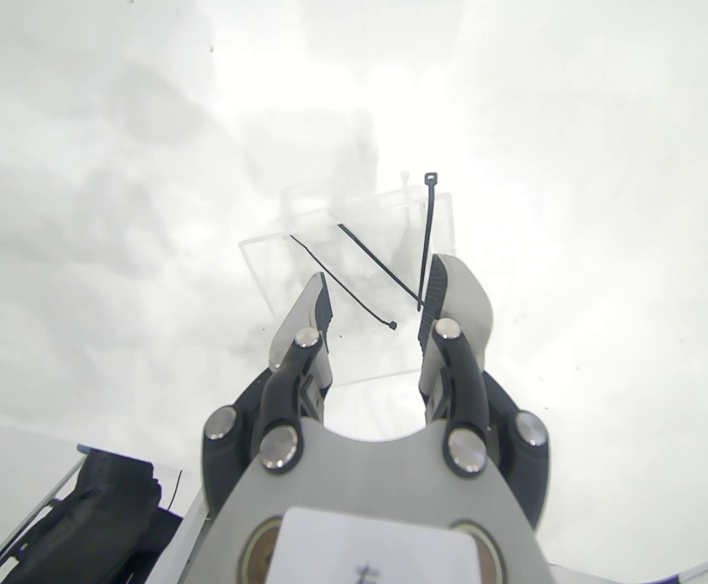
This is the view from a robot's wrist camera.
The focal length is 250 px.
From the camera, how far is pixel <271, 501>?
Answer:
5.4 centimetres.
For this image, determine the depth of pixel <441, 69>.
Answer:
11.7 centimetres.
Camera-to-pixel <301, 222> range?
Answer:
14.1 centimetres.
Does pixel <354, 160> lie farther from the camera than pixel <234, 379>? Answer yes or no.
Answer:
No.
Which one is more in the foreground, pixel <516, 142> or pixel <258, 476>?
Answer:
Pixel <258, 476>.
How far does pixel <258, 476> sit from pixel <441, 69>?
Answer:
16.6 centimetres.
